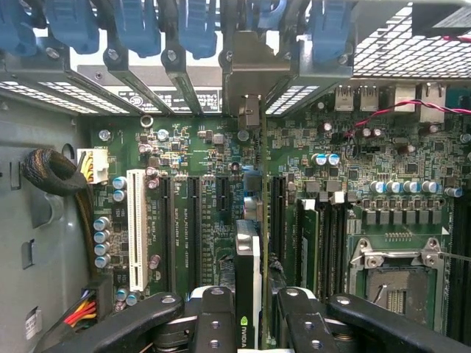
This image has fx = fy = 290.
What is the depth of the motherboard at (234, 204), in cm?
22.1
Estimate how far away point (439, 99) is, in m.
0.187
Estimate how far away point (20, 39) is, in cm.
9.0
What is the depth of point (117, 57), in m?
0.101
